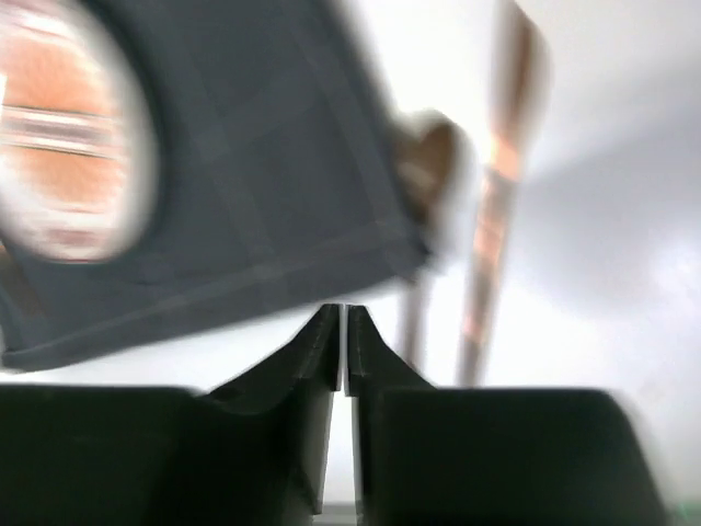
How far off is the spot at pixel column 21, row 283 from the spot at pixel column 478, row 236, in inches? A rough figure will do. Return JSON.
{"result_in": 16}

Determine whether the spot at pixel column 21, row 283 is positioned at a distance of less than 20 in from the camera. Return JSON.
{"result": true}

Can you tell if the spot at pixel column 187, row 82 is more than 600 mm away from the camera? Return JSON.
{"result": false}

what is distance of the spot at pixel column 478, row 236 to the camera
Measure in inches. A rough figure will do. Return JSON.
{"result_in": 9}

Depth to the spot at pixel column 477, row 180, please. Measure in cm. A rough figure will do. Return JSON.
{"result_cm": 21}

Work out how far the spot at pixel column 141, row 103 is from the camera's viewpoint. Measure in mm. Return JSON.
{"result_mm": 261}

